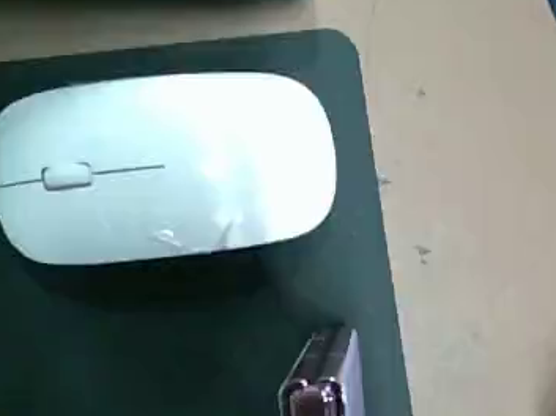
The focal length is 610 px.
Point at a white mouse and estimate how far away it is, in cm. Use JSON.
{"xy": [175, 164], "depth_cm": 19.3}
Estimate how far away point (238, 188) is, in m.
0.199
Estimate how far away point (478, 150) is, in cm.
24.1
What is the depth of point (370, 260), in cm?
23.6
